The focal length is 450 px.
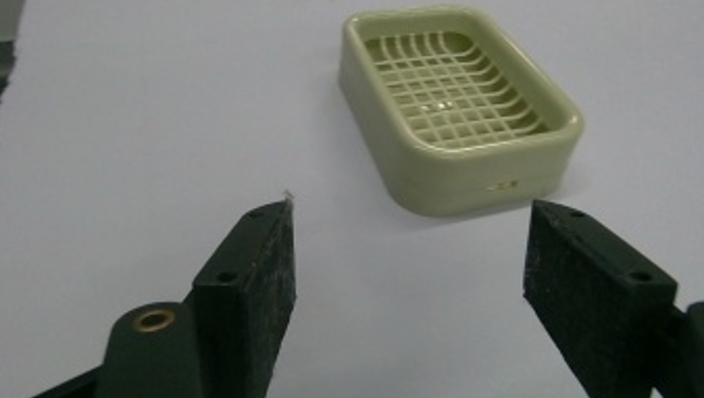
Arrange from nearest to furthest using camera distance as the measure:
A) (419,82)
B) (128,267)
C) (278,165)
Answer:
(128,267), (278,165), (419,82)

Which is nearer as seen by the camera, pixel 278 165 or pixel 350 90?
pixel 278 165

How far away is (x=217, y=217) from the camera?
18.9 centimetres

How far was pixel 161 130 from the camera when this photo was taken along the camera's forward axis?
0.225m

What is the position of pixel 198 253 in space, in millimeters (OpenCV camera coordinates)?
(-59, 21, 176)

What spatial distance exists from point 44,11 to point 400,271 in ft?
0.963

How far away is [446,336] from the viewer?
0.510 feet

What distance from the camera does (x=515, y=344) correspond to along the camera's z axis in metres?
0.154

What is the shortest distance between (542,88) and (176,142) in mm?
171

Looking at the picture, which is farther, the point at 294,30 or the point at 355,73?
the point at 294,30

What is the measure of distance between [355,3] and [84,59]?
177 millimetres

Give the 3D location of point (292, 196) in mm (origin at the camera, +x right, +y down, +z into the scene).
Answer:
(-26, -1, 198)

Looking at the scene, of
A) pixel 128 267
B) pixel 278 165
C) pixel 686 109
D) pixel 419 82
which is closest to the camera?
pixel 128 267

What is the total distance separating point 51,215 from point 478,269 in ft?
0.571

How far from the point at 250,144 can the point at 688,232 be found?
7.93 inches

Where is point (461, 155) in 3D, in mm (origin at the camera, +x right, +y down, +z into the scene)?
(43, -17, 176)

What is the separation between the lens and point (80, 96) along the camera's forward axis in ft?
0.792

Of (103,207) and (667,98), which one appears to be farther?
(667,98)

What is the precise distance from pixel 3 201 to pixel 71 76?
9.3 centimetres

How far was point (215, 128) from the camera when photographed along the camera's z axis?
227 mm

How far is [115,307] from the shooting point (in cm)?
16.0

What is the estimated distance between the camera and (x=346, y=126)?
0.232 meters

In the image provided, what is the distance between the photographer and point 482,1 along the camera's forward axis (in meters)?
0.335
